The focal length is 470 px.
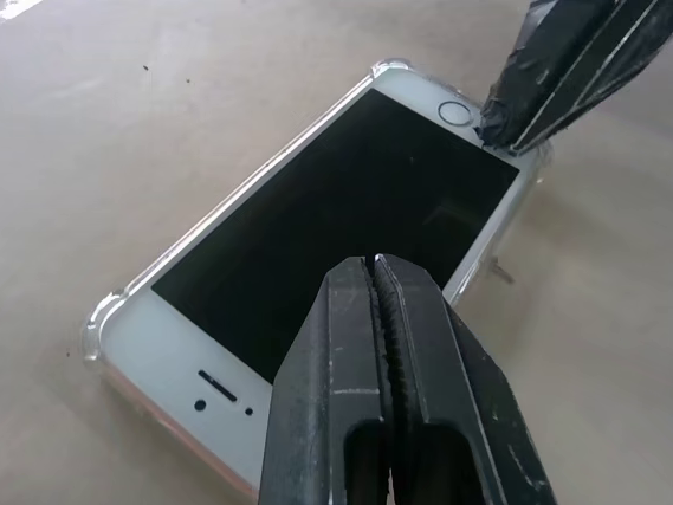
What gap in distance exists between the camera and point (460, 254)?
0.126m

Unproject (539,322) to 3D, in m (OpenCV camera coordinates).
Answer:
(0.056, 0.019, 0.130)

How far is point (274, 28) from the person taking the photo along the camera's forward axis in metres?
0.173

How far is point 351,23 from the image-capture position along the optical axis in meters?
0.182

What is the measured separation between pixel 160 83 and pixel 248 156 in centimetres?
4.4

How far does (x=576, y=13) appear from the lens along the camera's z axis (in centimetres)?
11.3

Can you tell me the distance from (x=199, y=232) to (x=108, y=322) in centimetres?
3.0

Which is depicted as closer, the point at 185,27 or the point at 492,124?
the point at 492,124

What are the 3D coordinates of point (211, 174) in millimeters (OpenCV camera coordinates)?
(-36, -23, 135)

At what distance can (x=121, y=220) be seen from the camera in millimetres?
125

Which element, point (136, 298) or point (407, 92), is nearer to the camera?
point (136, 298)

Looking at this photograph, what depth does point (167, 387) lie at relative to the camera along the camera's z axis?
10.0cm

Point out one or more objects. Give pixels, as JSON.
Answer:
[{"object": "white smartphone", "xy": [340, 214]}, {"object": "clear plastic phone case", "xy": [99, 316]}]

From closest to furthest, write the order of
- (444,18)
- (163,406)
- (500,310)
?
(163,406) → (500,310) → (444,18)

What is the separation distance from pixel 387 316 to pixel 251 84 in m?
0.114

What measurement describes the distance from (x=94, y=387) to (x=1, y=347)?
0.080ft

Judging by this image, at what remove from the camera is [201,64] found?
0.521ft

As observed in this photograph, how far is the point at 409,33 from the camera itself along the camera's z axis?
0.603 feet
